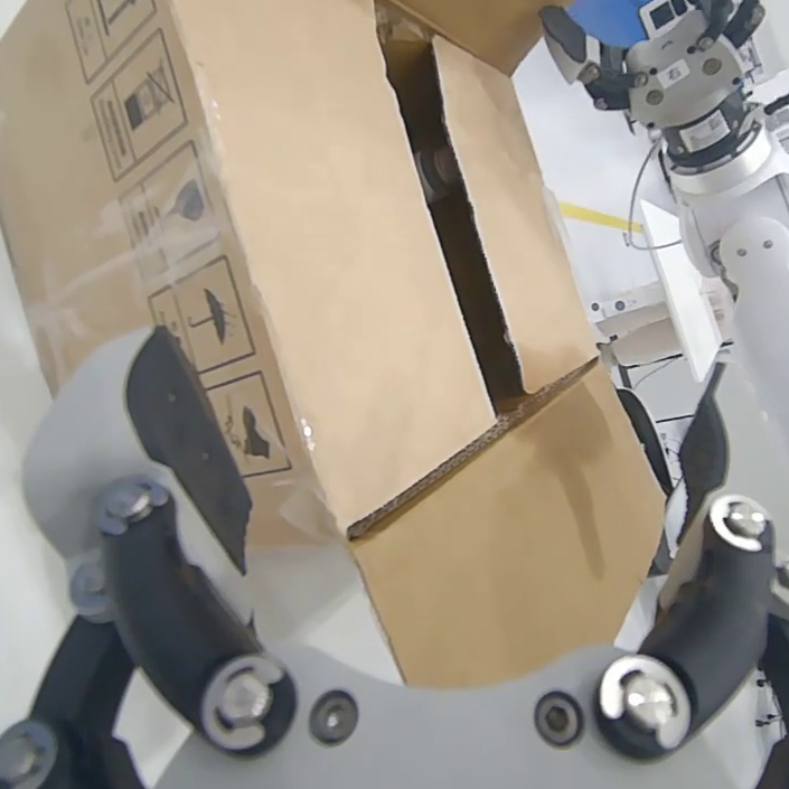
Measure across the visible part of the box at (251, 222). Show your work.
True size ≈ 33.4 cm
Opposite edges: (7, 241), (551, 199)
Size in the image = √((551 - 7)² + (241 - 199)²) = 546 px
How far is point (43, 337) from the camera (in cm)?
24.5
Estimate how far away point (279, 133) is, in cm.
19.0
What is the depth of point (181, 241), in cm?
18.1
